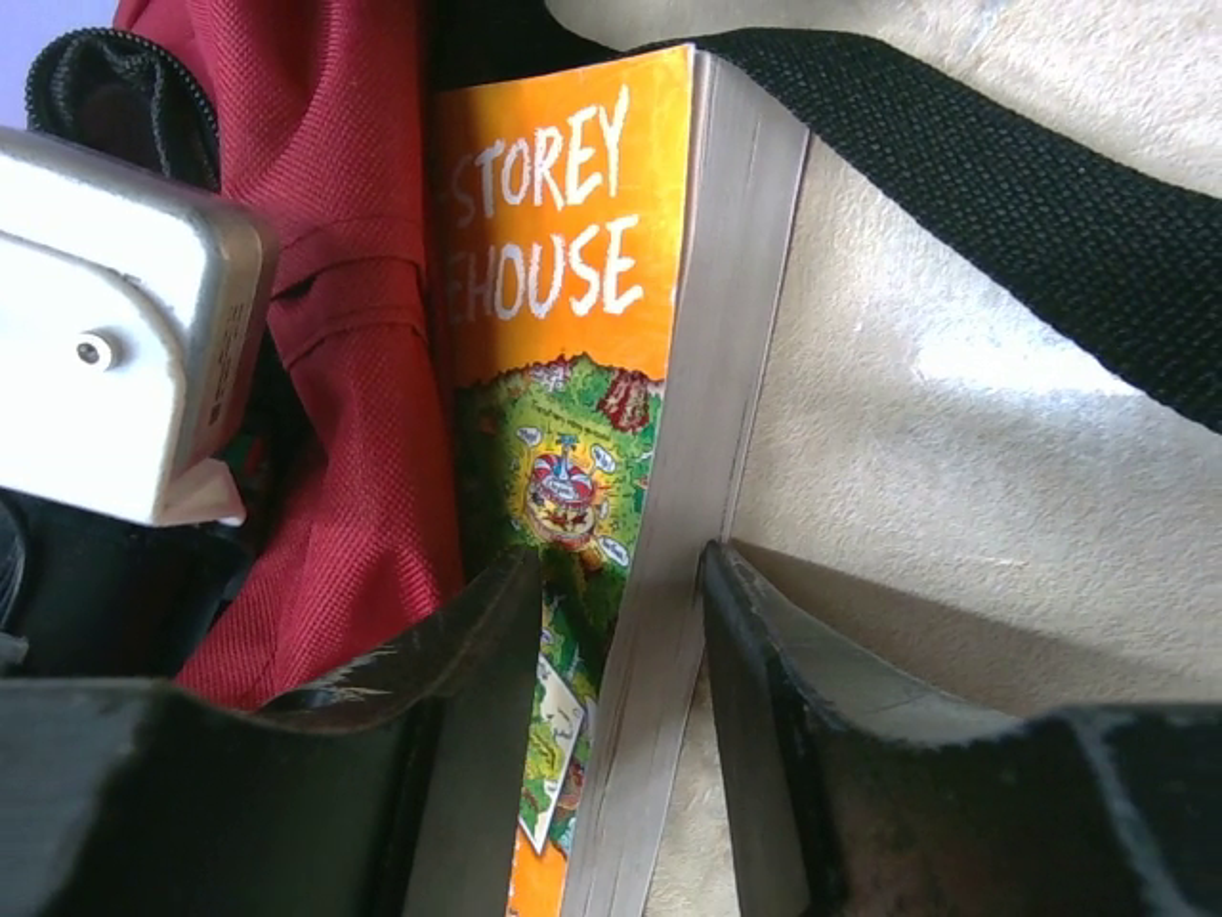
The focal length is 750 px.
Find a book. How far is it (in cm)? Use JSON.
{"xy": [617, 195], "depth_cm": 12.5}
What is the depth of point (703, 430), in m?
0.132
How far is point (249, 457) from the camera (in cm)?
14.4
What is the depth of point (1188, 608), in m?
0.094
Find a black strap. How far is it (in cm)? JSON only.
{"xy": [1104, 249], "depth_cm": 9.3}
